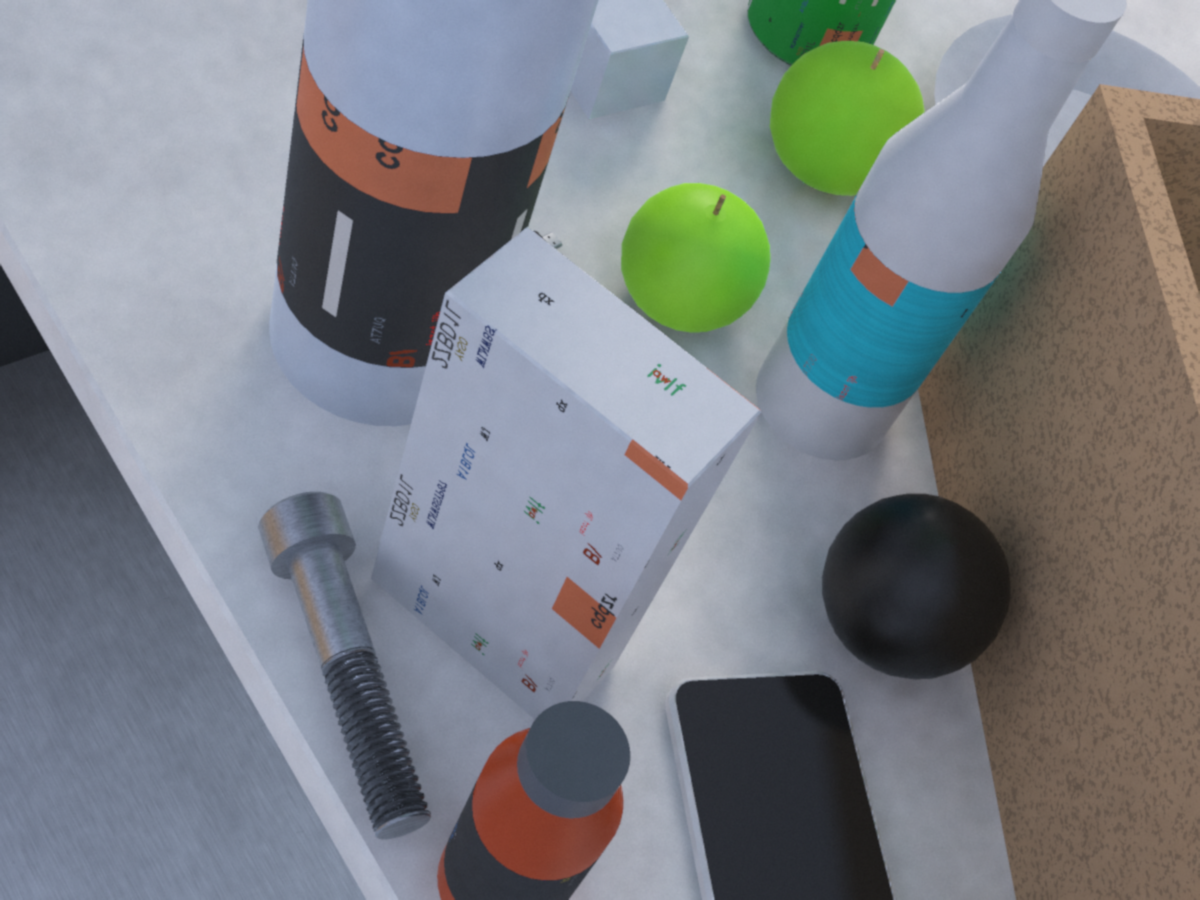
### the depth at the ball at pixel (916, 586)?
0.573 m

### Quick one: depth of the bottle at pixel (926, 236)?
0.561 m

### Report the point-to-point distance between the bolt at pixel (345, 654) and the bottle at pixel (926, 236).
0.246 m

